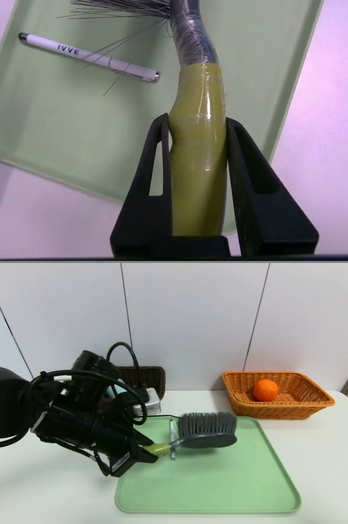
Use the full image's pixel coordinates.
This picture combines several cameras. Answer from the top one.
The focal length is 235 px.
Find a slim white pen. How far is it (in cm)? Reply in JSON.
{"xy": [88, 57], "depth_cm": 21.5}
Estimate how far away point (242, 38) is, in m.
0.218
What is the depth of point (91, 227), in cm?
21.4
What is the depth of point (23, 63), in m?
0.222
